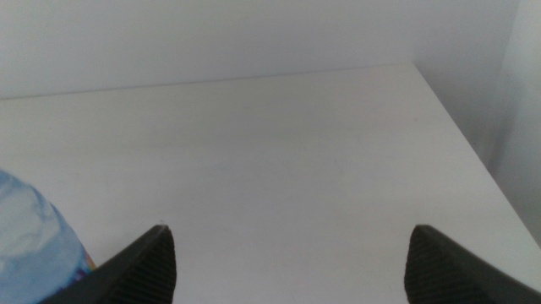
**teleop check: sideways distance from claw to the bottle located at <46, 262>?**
left: 147 millimetres

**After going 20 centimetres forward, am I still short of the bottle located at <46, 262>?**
no

